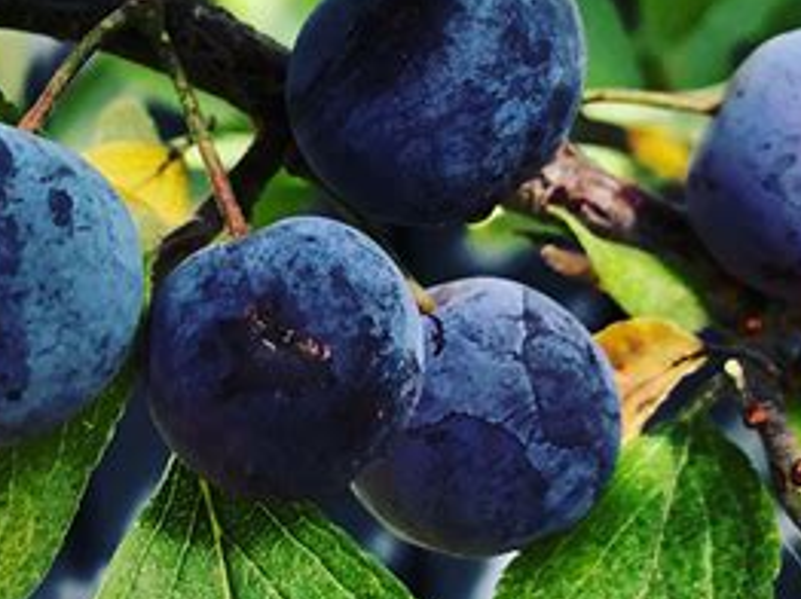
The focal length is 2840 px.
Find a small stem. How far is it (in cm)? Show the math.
Position in the image: (200, 129)
Endpoints: (154, 7), (243, 236)
Size in pixels = √((243 - 154)² + (236 - 7)²) = 246 px
Physical size ≈ 1.7 cm
Depth = focal length · physical size / size in pixels = 2840 · 1.7 / 246 = 19.6 cm
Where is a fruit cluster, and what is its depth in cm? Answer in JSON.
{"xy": [310, 297], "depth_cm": 19.1}
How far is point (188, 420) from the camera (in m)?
0.192
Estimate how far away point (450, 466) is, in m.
0.216
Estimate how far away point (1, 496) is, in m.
0.207
